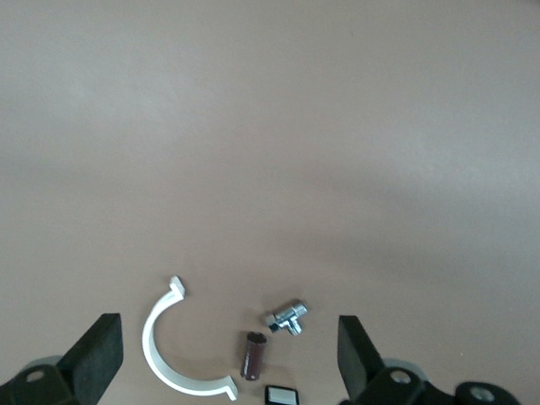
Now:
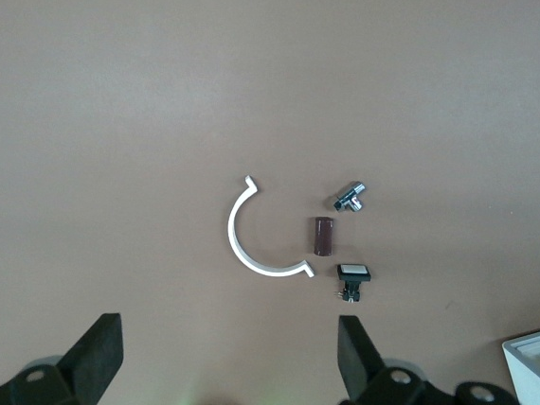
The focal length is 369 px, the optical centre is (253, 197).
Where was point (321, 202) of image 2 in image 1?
[256, 316]
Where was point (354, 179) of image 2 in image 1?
[297, 296]
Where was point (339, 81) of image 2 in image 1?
[296, 186]
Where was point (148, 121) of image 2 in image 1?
[63, 195]
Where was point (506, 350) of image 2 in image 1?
out of view
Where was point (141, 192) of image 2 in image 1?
[45, 275]
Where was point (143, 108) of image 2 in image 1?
[59, 179]
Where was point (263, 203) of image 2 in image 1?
[190, 308]
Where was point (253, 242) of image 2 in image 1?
[172, 349]
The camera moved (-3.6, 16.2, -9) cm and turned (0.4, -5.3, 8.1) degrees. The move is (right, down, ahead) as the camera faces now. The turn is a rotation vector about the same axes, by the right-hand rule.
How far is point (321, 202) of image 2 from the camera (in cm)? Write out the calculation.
Match in image 1: (256, 316)
Lens distortion: small
Corrected for the turn = (256, 316) rotated by (-0.4, 5.3, -8.1) degrees = (307, 316)
Shift in y = 316 - 202 = 114 px
Pixels from centre = 316 - 197 = 119 px
Depth = (focal length × move down - pixels from centre × move ahead) / shift = (369 × 16.2 - 119 × (-9)) / 114 = (5977.8 - (-1071)) / 114 = 7048.8 / 114 = 61.8 cm
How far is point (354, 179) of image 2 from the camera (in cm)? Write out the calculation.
Match in image 1: (297, 296)
Lens distortion: small
Corrected for the turn = (297, 296) rotated by (-0.4, 5.3, -8.1) degrees = (346, 291)
Shift in y = 291 - 179 = 112 px
Pixels from centre = 291 - 197 = 94 px
Depth = (focal length × move down - pixels from centre × move ahead) / shift = (369 × 16.2 - 94 × (-9)) / 112 = (5977.8 - (-846)) / 112 = 6823.8 / 112 = 60.9 cm
